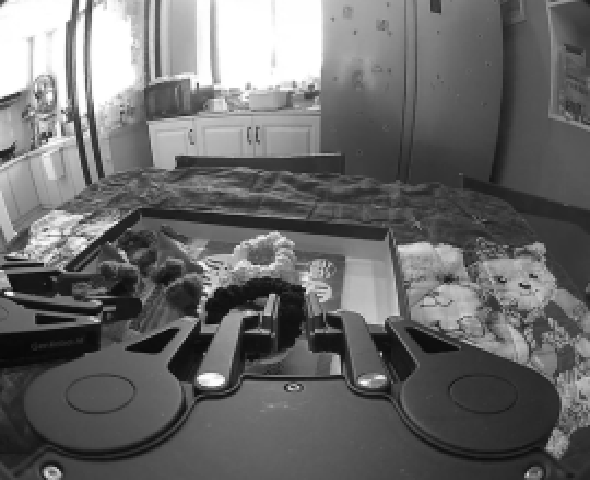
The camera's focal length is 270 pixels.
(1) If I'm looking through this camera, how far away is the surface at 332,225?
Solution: Roughly 28.7cm
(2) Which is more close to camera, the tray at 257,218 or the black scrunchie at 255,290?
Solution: The black scrunchie
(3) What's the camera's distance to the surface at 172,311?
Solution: Roughly 21.9cm
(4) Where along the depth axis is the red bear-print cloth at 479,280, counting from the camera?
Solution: Roughly 24.9cm
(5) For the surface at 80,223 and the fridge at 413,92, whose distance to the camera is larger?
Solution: The fridge at 413,92
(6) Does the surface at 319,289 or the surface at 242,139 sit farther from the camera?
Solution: The surface at 242,139
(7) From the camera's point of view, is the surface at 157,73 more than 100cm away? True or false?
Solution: True
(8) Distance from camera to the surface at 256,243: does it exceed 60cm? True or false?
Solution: False
